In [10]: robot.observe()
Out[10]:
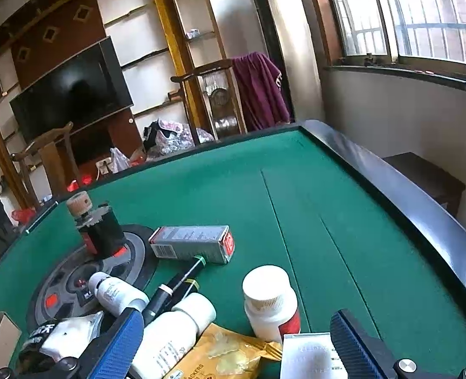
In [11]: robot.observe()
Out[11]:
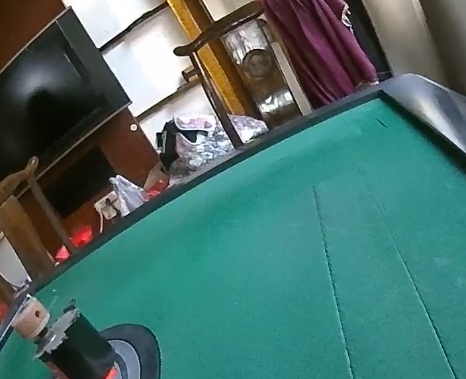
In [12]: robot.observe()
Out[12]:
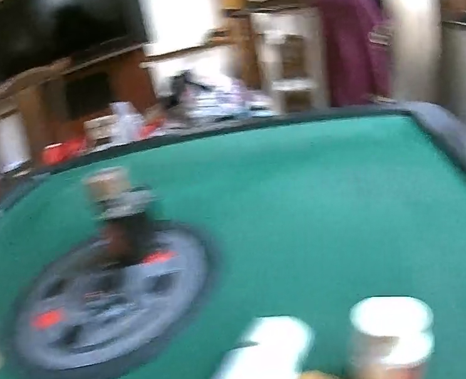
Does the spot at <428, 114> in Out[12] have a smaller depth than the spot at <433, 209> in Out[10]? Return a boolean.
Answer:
false
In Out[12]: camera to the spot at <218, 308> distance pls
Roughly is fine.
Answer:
29 centimetres
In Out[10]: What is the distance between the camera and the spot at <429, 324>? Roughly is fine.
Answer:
13 centimetres
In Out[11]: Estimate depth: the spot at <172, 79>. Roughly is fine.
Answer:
222 centimetres
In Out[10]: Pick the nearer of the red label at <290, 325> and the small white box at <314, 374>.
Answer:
the small white box
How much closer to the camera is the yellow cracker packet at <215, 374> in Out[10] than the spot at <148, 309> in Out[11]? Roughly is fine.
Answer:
26 centimetres
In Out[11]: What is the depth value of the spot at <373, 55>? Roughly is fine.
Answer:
171 centimetres
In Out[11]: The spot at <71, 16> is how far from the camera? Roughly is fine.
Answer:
196 centimetres
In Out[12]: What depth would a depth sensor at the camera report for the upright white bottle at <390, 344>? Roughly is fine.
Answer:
17 centimetres
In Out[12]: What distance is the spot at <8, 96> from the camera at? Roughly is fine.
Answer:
103 centimetres
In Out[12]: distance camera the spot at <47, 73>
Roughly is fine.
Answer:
119 centimetres
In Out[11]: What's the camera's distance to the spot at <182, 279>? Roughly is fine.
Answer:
40 centimetres
